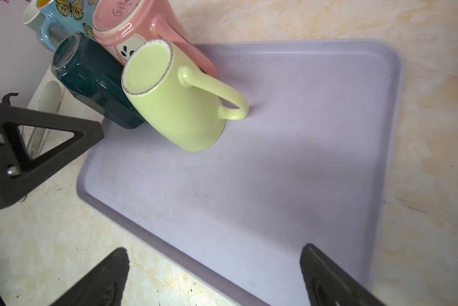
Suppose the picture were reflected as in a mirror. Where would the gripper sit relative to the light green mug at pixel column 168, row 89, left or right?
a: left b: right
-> a
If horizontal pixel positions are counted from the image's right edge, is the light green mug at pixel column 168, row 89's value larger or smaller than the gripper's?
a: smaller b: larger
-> b
